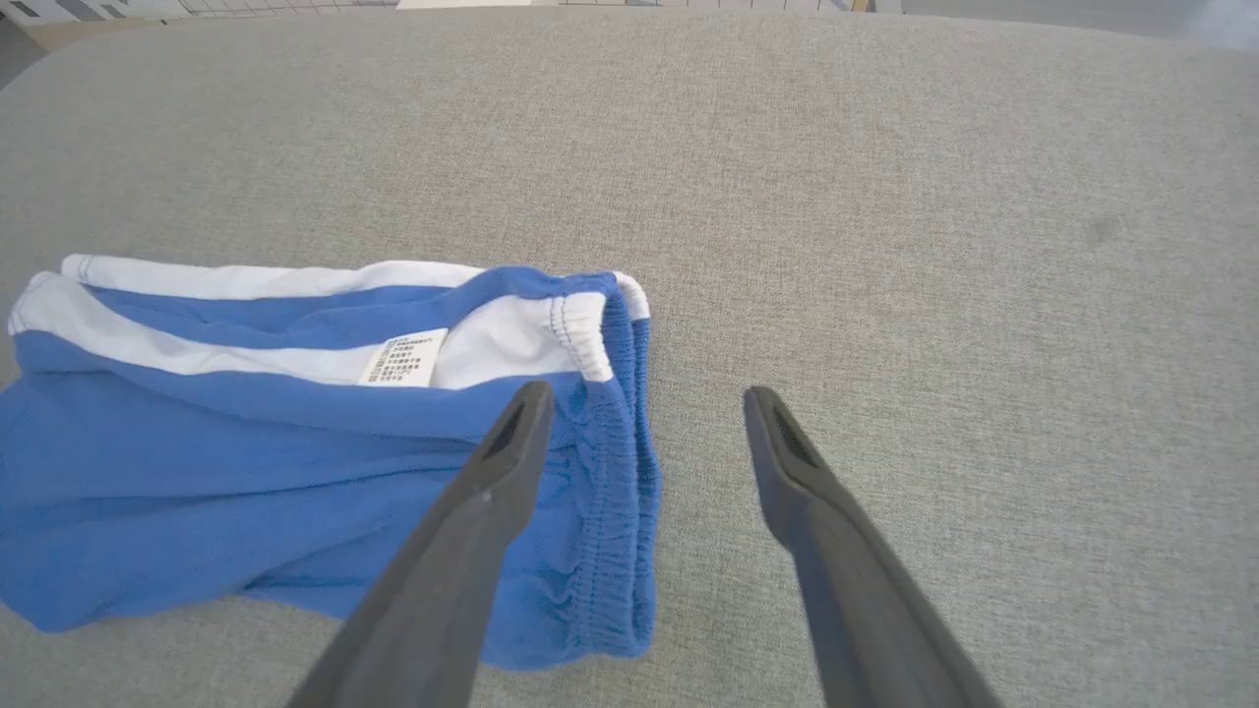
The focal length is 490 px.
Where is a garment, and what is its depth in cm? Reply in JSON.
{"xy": [220, 470], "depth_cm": 17.0}
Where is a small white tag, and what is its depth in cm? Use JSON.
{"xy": [399, 367], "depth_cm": 17.2}
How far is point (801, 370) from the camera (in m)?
0.185
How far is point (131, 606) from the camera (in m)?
0.166
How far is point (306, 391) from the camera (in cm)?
16.9
